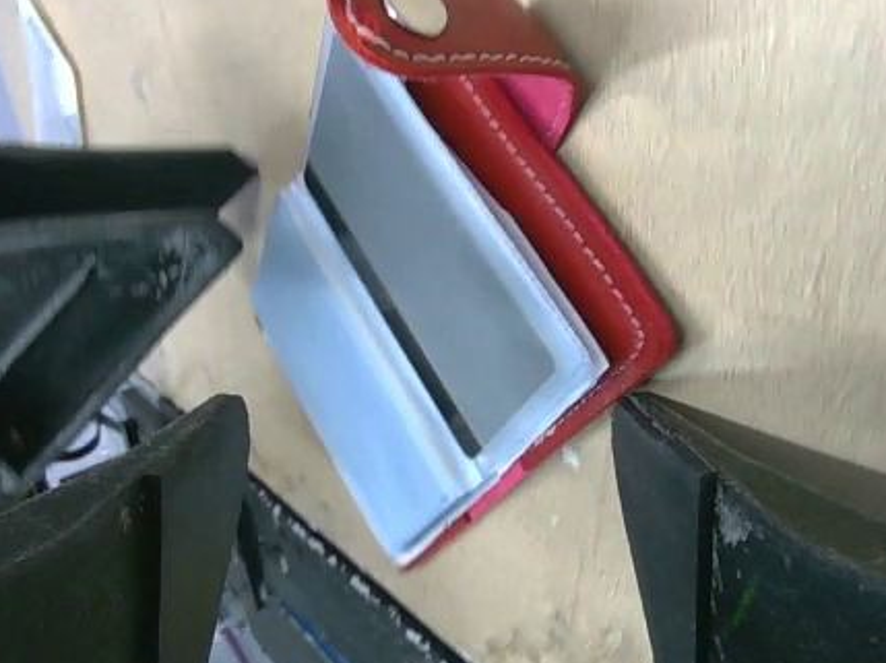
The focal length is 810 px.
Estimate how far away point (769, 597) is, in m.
0.082
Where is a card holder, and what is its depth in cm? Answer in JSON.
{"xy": [407, 412], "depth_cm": 20.4}
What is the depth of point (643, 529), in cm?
13.2
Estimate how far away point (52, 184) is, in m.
0.247
